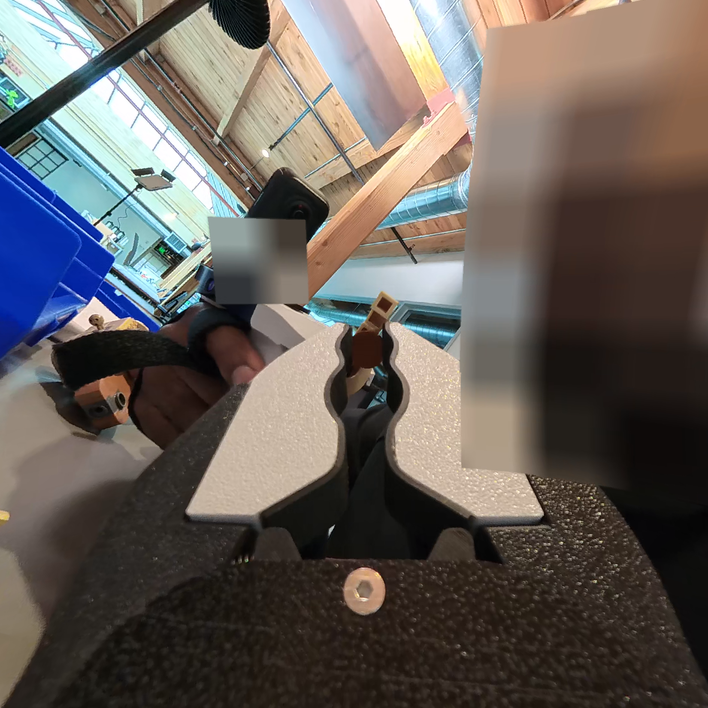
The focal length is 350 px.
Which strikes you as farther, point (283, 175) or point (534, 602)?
point (283, 175)

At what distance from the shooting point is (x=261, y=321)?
166mm

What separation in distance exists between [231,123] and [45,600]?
20.524 ft

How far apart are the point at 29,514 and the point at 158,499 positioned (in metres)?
0.144

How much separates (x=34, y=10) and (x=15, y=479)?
7.112m

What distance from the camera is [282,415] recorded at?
85mm

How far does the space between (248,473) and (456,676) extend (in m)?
0.047

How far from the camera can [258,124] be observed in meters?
4.818

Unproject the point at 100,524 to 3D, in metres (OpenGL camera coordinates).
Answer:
(-0.127, -0.087, -0.181)

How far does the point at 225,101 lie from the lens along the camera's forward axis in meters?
4.920

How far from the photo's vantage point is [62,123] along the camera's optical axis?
4.995 meters

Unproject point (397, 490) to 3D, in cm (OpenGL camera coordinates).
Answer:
(0.9, -2.8, -7.0)

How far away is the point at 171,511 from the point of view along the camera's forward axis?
65 mm

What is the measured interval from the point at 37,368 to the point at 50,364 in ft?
0.080

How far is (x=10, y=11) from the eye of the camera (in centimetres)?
442.8

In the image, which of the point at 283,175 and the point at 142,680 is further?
the point at 283,175

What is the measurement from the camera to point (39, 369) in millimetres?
287

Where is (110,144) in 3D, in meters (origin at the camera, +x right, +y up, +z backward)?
(-3.463, 3.002, -5.174)

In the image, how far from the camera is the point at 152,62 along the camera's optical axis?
5081 millimetres

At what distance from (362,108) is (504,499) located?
8.061 feet
